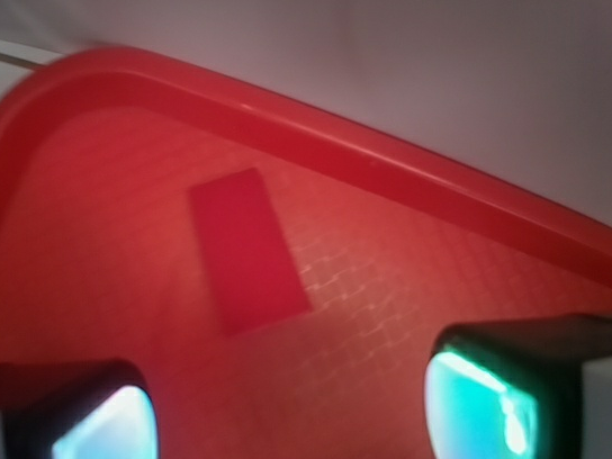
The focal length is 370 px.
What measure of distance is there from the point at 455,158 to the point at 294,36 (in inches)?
3.45

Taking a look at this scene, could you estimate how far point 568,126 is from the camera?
13.3 cm

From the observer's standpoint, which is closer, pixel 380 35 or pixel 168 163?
pixel 380 35

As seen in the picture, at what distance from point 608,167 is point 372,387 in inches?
5.19

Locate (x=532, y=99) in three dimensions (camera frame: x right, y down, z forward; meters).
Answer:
(0.079, -0.045, 0.128)

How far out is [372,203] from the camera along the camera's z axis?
175 mm

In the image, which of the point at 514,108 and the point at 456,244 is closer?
the point at 514,108

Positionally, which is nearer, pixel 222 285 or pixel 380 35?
pixel 380 35

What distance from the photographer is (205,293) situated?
6.26 inches

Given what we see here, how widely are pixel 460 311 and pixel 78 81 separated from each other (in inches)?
8.02

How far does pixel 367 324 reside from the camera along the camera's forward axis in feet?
0.532

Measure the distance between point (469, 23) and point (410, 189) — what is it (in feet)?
0.248

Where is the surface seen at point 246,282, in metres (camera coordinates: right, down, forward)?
(-0.026, 0.023, 0.161)

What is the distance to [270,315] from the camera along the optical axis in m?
0.159

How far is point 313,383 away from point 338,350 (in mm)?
17

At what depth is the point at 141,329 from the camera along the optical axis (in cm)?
15.4

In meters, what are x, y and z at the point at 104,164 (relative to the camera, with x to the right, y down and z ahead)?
(-0.093, -0.030, 0.168)

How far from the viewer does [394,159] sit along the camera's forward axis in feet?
0.547

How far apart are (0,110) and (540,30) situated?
21.0 centimetres

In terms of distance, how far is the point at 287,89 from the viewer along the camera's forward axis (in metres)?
0.163

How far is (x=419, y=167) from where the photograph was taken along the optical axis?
0.167 meters
